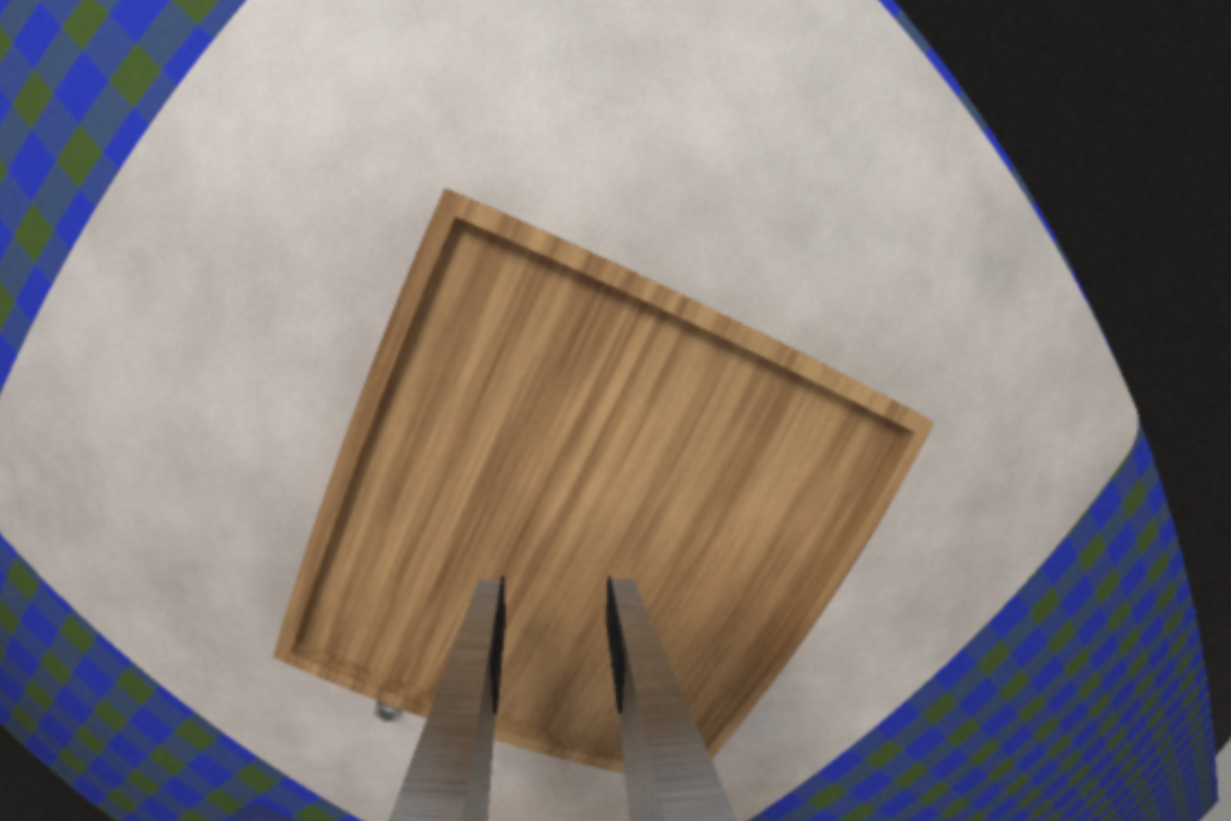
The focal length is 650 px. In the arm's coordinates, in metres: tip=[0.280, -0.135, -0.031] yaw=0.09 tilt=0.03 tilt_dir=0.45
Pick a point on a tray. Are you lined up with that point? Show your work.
Tray: pixel (583, 484)
Spot straight below the gripper: (548, 482)
Gap right in the image ≈ 0.011 m
Gap up in the image ≈ -0.001 m
Image right, in the arm's axes = (cos(yaw), sin(yaw)) = (cos(0.09), sin(0.09)) = (0.996, 0.090)
Image up, in the arm's axes = (-sin(yaw), cos(yaw)) = (-0.090, 0.996)
Move = gap right × image right + gap up × image up = 0.011 × (0.996, 0.090) + (-0.001) × (-0.090, 0.996) = (0.011, 0.000) m
New position = tip + move = (0.280, -0.135) + (0.011, 0.000) = (0.291, -0.135) m
Distance to move = √(0.011² + 0.000²) = 0.011 m
Lined up (within 0.02 m)? 0.011 < 0.02, so yes
